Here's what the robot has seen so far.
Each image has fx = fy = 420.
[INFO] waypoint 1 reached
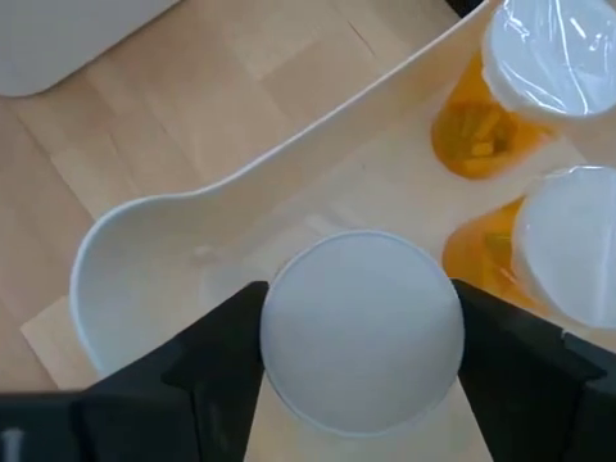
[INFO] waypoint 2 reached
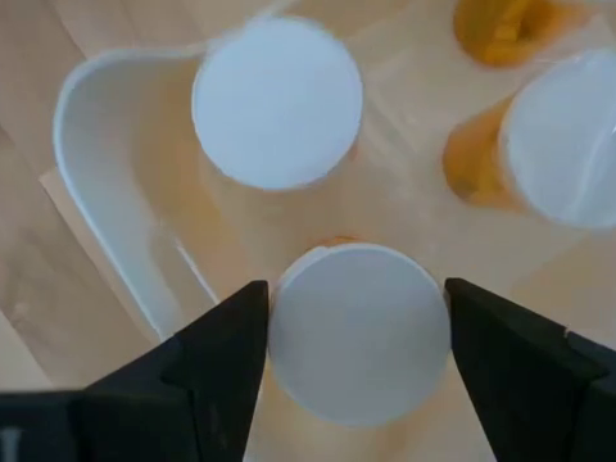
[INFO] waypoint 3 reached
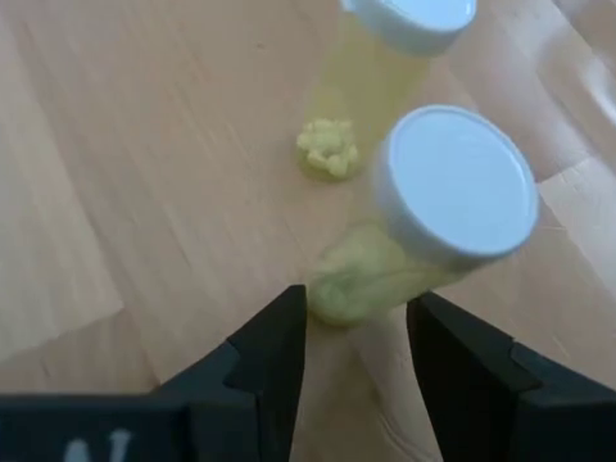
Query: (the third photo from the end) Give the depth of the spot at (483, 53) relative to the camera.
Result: 126 millimetres.
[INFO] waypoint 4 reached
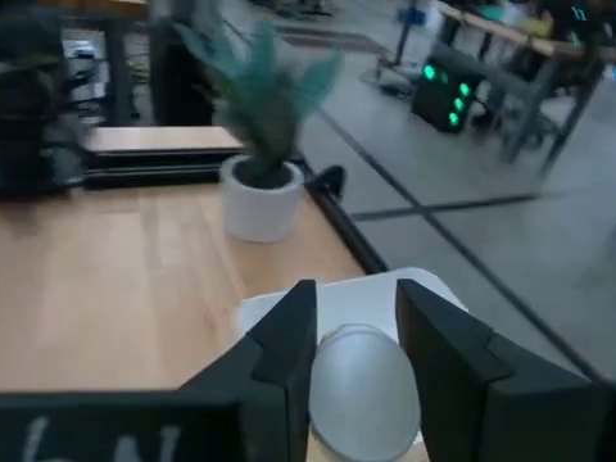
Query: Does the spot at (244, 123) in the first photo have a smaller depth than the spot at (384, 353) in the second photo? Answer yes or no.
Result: No.
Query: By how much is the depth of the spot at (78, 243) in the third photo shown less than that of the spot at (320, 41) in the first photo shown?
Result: 90 millimetres.
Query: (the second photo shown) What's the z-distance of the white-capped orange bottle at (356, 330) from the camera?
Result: 96 millimetres.
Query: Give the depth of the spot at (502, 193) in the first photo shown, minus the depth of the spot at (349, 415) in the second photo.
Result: 82 millimetres.
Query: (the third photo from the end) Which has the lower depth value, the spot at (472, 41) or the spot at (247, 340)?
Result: The spot at (247, 340).
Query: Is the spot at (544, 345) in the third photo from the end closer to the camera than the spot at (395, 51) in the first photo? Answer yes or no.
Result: Yes.
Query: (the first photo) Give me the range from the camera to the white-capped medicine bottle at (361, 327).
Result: 88 millimetres.
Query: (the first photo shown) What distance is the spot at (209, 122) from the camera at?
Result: 186 millimetres.
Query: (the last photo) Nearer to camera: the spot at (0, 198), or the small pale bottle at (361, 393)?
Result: The small pale bottle at (361, 393).
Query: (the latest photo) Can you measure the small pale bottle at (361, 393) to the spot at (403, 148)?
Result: 2943 millimetres.
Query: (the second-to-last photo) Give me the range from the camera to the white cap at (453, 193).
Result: 59 millimetres.
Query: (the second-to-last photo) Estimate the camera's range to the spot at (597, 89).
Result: 185 millimetres.
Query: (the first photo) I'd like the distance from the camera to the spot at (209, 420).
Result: 65 millimetres.
